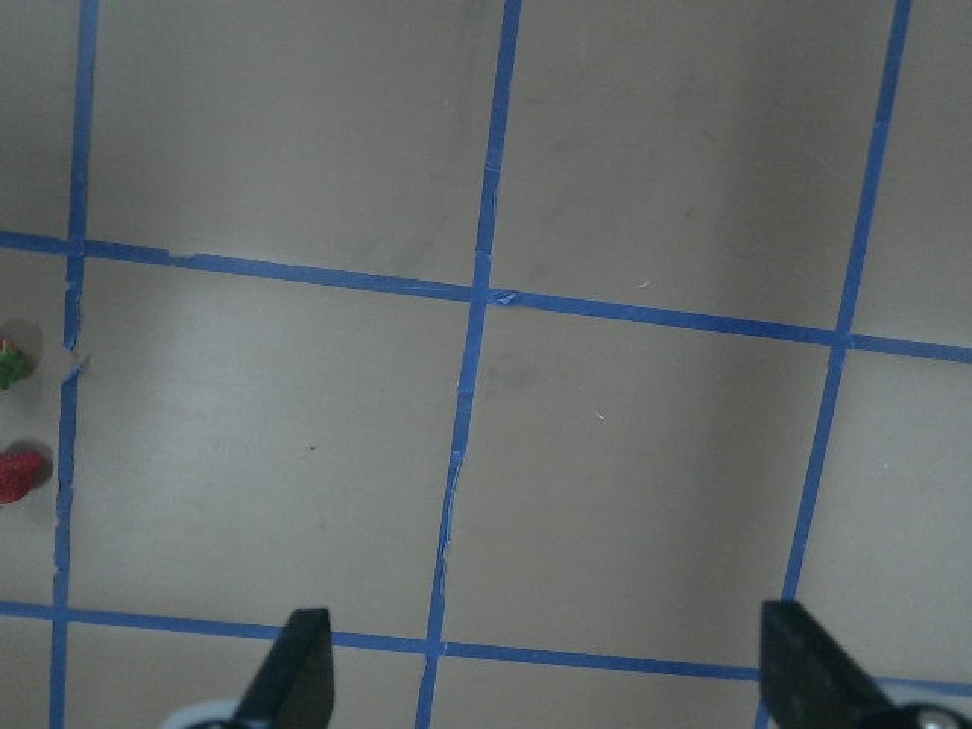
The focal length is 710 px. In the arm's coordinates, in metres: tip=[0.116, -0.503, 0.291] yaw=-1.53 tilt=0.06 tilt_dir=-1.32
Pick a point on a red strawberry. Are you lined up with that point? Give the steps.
Red strawberry: pixel (22, 470)
Spot straight below the gripper: (483, 415)
Gap right in the image ≈ -0.280 m
Gap up in the image ≈ -0.022 m
Image right, in the arm's axes = (cos(yaw), sin(yaw)) = (cos(-1.53), sin(-1.53)) = (0.041, -0.999)
Image up, in the arm's axes = (-sin(yaw), cos(yaw)) = (0.999, 0.041)
Move = gap right × image right + gap up × image up = -0.280 × (0.041, -0.999) + (-0.022) × (0.999, 0.041) = (-0.033, 0.279) m
Goal = tip + move = (0.116, -0.503) + (-0.033, 0.279) = (0.083, -0.224) m
Length of the move = √((-0.033)² + 0.279²) = 0.281 m
Lined up (within 0.02 m)? 0.281 ≥ 0.02, so no
